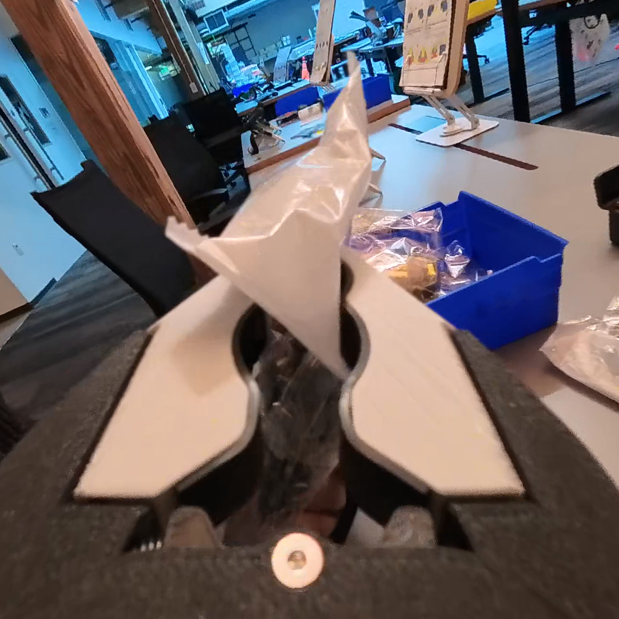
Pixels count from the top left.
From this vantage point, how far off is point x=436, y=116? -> 1465 millimeters.
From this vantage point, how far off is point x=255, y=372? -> 153 millimeters.
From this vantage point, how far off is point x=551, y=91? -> 3498 millimeters.
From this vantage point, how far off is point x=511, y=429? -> 74 millimeters.
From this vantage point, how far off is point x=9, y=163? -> 4261 millimeters.
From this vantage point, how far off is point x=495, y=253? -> 552 millimeters.
